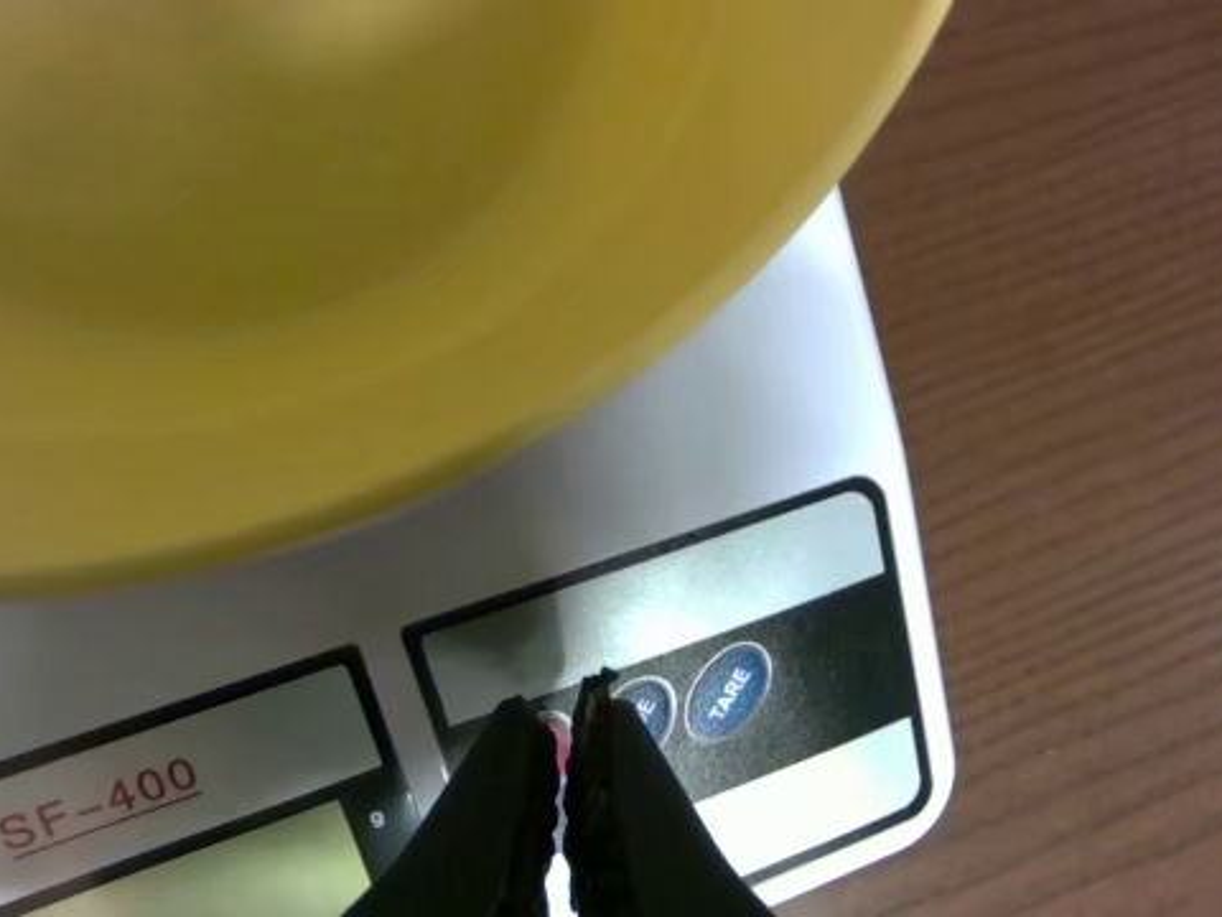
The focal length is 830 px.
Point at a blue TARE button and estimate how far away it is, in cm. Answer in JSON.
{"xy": [731, 689], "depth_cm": 11.5}
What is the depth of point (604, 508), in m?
0.106
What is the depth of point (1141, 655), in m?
0.151
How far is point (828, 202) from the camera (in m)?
0.111
